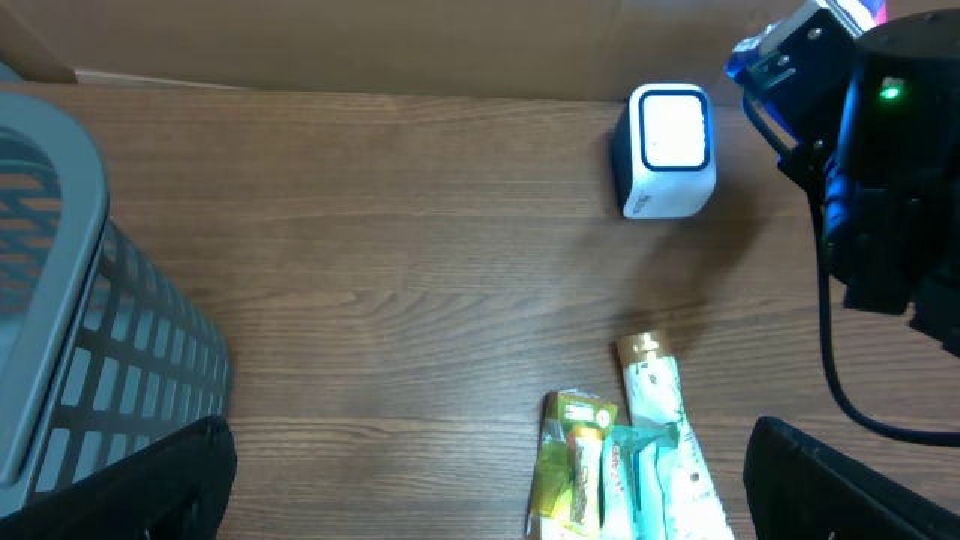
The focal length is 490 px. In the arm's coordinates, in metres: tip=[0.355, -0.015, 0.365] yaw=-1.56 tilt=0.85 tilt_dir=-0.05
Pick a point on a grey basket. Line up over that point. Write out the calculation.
Grey basket: at (114, 360)
Spot straight below the gripper: (449, 468)
Gap right in the picture ≈ -0.184 m
Gap up in the picture ≈ 0.048 m
Picture right, in the arm's axes = (cos(yaw), sin(yaw)) = (cos(-1.56), sin(-1.56)) = (0.011, -1.000)
Picture up, in the arm's axes = (-sin(yaw), cos(yaw)) = (1.000, 0.011)
Move = gap right × picture right + gap up × picture up = -0.184 × (0.011, -1.000) + 0.048 × (1.000, 0.011) = (0.046, 0.185) m
New position = tip + move = (0.355, -0.015) + (0.046, 0.185) = (0.401, 0.170) m
Length of the move = √(0.046² + 0.185²) = 0.191 m
Already lined up (within 0.02 m)? 0.191 ≥ 0.02, so no
